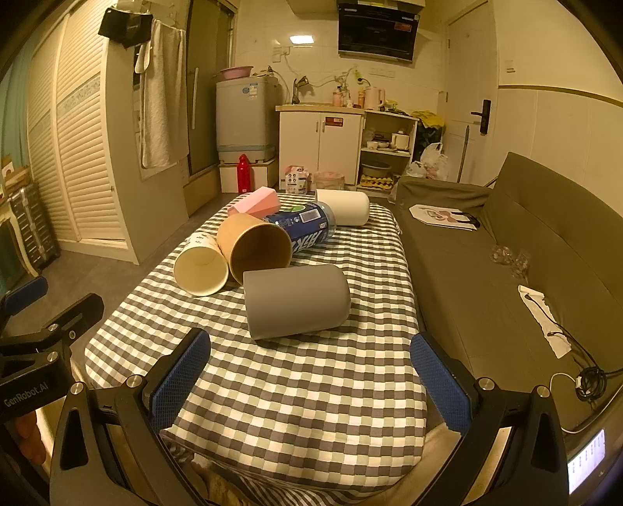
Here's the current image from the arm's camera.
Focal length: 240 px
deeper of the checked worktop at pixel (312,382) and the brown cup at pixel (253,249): the brown cup
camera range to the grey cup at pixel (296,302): 21.8 centimetres
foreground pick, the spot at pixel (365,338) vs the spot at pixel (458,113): the spot at pixel (365,338)
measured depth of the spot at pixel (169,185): 133.7 centimetres
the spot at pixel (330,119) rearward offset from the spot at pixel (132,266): 62.2 centimetres
